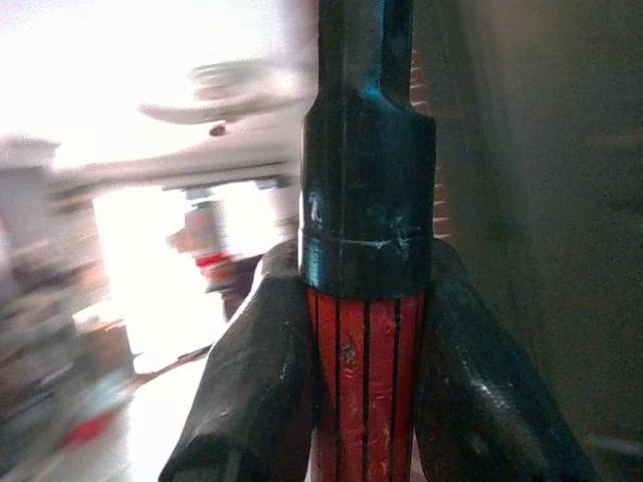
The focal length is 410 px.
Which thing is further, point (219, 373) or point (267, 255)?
point (267, 255)

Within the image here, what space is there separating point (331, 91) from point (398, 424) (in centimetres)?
5.8

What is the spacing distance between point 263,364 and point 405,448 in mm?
36

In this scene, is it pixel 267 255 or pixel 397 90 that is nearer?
pixel 397 90

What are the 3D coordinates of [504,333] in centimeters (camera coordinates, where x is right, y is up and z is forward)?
(2.8, -1.5, 6.2)

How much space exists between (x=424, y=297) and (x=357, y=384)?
0.02m

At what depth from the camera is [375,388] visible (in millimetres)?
69

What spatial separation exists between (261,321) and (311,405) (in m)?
0.02

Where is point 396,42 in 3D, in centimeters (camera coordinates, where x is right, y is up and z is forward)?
(1.1, 2.9, 6.1)

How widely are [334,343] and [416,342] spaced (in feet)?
0.05

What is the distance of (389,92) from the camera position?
61 mm

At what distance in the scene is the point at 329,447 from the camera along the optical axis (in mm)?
75

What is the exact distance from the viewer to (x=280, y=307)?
6.7cm

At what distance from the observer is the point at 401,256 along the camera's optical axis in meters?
0.06

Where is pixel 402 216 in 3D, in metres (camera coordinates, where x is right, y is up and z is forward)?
(0.013, 0.003, 0.063)

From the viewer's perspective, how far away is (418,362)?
0.07 meters

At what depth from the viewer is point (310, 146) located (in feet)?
0.21

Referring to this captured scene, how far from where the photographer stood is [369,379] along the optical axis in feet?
0.23

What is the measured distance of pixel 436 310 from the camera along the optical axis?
65 millimetres

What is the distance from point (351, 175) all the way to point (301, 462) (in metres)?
0.05
